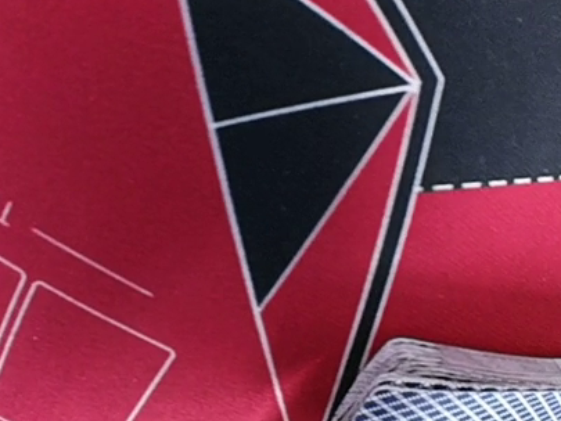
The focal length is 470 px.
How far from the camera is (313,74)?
88 millimetres

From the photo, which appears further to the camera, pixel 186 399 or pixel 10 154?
pixel 186 399

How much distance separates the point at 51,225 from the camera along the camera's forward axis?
8.8cm

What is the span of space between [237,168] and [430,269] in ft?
0.165

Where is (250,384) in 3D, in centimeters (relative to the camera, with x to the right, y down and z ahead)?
(-0.7, 4.1, 10.7)

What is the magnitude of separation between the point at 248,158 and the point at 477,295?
0.067 meters

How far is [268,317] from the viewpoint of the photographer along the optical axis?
10.2 centimetres

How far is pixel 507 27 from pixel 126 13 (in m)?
0.080

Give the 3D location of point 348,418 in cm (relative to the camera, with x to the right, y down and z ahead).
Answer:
(1.6, 4.8, 10.1)

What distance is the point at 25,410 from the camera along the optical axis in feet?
0.327

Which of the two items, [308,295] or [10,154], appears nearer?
[10,154]

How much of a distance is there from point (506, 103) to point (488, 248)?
1.37 inches

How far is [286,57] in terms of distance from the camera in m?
0.086

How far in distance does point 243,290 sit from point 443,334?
0.174ft

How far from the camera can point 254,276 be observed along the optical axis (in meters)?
0.098

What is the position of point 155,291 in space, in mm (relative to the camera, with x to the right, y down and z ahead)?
(-26, 17, 96)

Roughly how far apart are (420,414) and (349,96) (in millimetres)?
72

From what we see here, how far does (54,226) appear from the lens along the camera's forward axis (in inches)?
3.45

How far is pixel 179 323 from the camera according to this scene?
0.099 metres

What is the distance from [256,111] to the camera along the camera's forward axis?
3.46 inches
